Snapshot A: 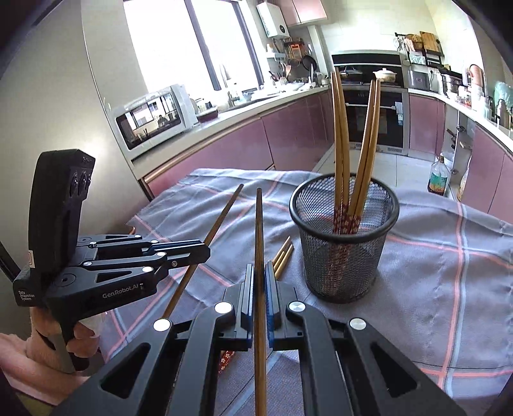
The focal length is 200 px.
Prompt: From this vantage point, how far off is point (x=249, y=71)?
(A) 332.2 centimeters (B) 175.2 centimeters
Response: (B) 175.2 centimeters

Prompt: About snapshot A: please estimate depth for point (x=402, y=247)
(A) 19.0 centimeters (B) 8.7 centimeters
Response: (A) 19.0 centimeters

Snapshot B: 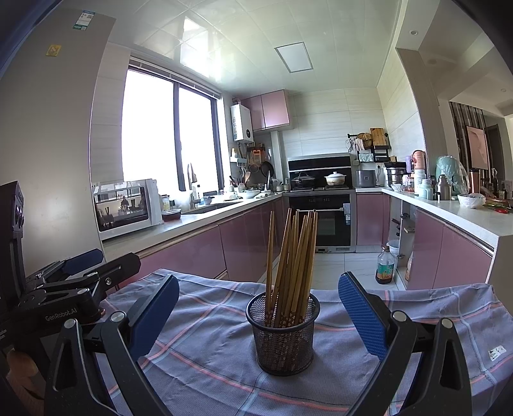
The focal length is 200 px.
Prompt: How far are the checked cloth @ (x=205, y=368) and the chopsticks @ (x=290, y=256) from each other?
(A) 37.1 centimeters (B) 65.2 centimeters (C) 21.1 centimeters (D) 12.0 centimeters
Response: (C) 21.1 centimeters

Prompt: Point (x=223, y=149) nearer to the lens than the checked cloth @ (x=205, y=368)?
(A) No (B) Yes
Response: (A) No

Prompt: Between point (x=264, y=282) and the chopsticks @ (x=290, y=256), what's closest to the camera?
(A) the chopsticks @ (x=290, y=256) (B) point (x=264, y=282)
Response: (A) the chopsticks @ (x=290, y=256)

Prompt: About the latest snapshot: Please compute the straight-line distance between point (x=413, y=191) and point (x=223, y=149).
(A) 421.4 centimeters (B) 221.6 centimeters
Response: (B) 221.6 centimeters

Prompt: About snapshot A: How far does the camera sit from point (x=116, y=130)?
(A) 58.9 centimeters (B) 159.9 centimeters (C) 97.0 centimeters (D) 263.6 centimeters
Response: (A) 58.9 centimeters

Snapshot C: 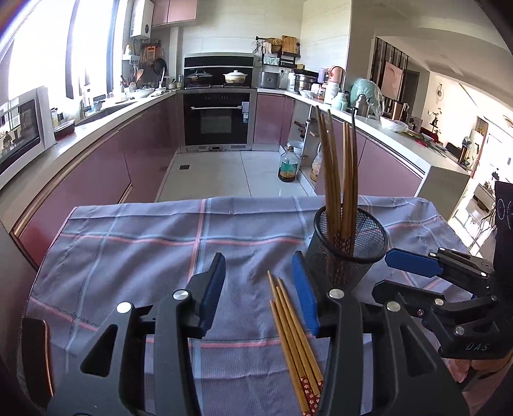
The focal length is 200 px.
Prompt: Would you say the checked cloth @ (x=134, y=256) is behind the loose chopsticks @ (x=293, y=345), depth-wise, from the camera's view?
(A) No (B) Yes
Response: (B) Yes

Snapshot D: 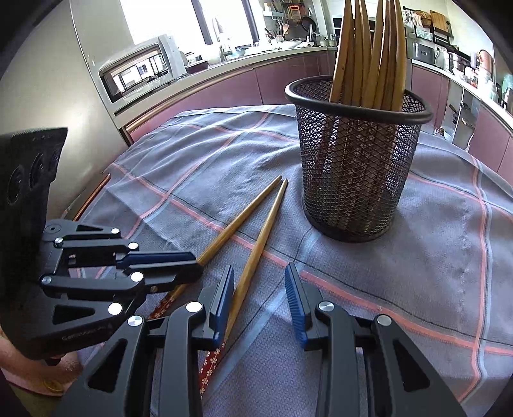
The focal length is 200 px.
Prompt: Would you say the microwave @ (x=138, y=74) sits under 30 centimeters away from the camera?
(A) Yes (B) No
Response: (B) No

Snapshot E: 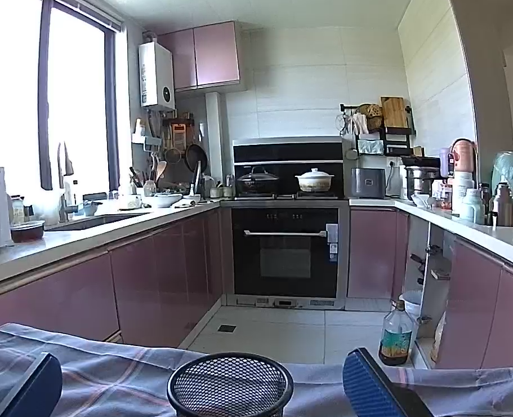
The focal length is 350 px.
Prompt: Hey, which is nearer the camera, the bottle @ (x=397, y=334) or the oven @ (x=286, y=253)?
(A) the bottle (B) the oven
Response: (A) the bottle

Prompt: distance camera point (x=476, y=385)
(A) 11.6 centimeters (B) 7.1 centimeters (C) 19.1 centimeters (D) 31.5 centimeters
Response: (D) 31.5 centimeters

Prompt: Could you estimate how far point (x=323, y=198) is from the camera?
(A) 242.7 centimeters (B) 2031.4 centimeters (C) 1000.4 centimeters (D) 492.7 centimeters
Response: (A) 242.7 centimeters

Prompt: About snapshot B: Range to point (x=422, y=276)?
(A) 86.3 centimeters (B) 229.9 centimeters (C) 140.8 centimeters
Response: (A) 86.3 centimeters

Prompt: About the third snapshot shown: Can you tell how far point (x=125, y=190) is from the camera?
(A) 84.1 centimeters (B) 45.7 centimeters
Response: (A) 84.1 centimeters

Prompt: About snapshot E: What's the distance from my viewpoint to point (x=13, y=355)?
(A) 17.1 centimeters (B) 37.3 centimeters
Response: (B) 37.3 centimeters

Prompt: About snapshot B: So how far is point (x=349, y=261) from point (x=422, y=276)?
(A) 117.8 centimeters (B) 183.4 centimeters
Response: (A) 117.8 centimeters

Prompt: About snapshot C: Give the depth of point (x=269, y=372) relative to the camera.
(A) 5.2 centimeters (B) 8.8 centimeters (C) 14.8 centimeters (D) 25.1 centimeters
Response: (C) 14.8 centimeters

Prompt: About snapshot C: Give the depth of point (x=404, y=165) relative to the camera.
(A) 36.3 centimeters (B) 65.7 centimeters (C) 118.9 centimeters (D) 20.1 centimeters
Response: (B) 65.7 centimeters

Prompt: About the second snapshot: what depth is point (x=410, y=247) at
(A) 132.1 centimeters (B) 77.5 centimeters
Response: (A) 132.1 centimeters

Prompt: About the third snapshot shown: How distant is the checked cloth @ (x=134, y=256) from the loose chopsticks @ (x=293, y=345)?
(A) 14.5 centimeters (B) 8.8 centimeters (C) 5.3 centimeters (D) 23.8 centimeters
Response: (D) 23.8 centimeters

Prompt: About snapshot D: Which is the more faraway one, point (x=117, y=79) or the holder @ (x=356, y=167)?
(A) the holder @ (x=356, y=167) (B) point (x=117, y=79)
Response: (B) point (x=117, y=79)

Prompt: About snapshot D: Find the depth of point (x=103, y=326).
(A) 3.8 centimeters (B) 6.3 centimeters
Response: (B) 6.3 centimeters

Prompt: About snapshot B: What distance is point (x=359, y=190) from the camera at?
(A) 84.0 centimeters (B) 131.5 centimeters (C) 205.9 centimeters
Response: (C) 205.9 centimeters

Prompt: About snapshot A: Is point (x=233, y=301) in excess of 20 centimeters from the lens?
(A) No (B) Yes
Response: (A) No

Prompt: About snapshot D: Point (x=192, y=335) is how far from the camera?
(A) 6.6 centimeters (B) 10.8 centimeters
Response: (A) 6.6 centimeters

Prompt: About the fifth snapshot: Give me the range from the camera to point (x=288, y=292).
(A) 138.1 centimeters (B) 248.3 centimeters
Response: (B) 248.3 centimeters

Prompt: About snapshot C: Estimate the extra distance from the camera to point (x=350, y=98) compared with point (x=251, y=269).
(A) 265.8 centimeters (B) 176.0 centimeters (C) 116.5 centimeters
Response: (C) 116.5 centimeters

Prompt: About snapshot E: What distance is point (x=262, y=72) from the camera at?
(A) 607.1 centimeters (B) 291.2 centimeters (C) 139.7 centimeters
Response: (B) 291.2 centimeters

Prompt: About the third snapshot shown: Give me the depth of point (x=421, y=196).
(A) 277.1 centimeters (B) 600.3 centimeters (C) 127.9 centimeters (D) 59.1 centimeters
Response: (D) 59.1 centimeters

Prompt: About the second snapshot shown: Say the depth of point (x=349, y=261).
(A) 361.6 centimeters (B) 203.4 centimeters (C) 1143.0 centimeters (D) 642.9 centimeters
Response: (B) 203.4 centimeters

